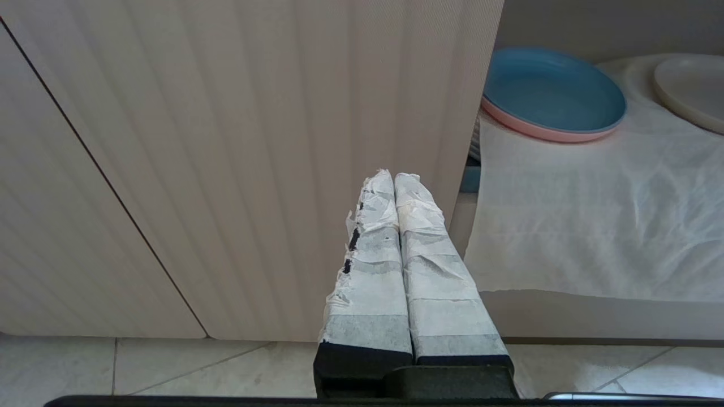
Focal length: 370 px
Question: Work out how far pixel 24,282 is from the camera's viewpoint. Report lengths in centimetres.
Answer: Around 59.8 cm.

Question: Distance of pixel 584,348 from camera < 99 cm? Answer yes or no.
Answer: Yes.

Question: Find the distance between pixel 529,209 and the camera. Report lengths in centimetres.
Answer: Around 46.3 cm.

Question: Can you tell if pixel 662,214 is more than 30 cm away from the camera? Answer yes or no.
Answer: Yes.

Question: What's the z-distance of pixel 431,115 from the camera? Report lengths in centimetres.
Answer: Around 34.7 cm.

